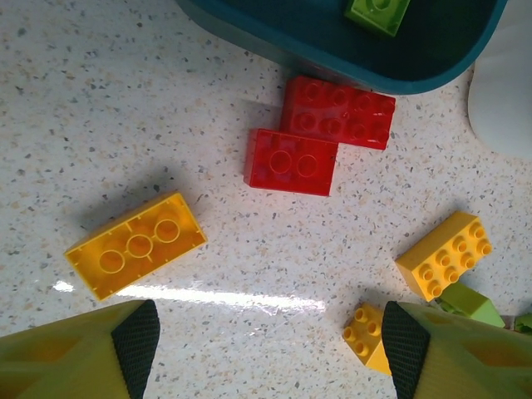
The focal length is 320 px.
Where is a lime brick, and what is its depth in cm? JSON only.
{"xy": [378, 12], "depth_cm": 18.5}
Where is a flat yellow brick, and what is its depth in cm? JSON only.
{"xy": [137, 244], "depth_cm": 16.8}
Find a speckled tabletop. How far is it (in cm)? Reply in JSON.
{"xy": [125, 100], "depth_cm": 17.1}
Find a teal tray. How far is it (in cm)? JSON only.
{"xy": [332, 58], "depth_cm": 12.8}
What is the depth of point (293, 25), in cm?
18.2
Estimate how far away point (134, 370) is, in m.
0.08
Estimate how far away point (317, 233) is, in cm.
21.7
